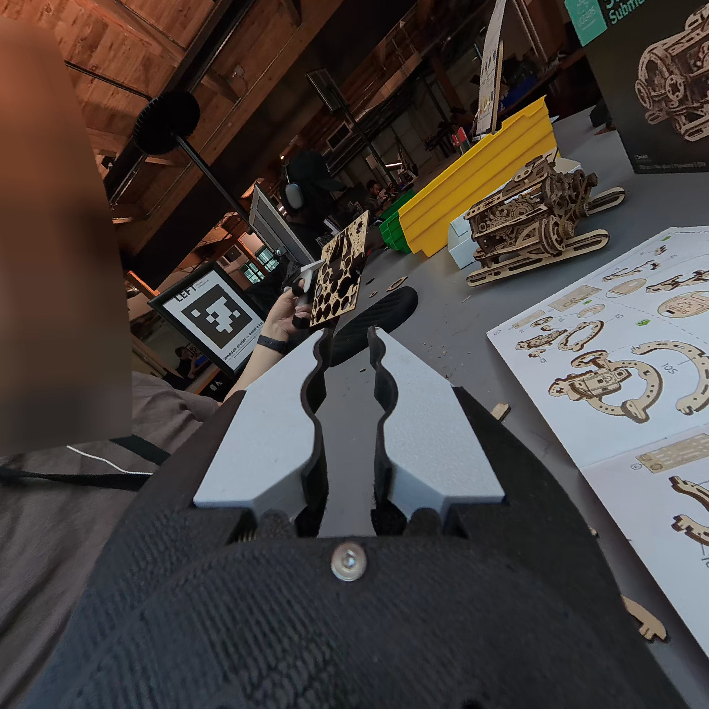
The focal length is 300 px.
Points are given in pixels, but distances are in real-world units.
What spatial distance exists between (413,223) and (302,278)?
25.1 cm

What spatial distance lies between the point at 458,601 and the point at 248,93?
589.5cm

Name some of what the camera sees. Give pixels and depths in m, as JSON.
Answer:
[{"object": "instruction sheet", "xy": [613, 383], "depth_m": 0.142}]

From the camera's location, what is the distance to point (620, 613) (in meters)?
0.047

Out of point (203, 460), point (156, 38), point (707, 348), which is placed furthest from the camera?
point (156, 38)

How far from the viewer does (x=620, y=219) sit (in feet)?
0.876

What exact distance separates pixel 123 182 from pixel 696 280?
16.773ft

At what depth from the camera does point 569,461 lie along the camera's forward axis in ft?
0.473

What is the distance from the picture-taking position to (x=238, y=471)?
0.069 metres

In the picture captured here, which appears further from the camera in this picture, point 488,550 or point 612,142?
point 612,142

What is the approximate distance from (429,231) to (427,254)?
0.045m

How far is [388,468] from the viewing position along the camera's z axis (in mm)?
71

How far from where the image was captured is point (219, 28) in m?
2.949

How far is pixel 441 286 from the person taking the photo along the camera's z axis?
449 millimetres

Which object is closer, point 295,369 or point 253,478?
point 253,478

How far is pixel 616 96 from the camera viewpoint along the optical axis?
10.55 inches

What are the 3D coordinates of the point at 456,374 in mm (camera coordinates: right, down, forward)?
(88, 17, 258)

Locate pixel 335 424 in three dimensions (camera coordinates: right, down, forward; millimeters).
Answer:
(-21, 79, 334)
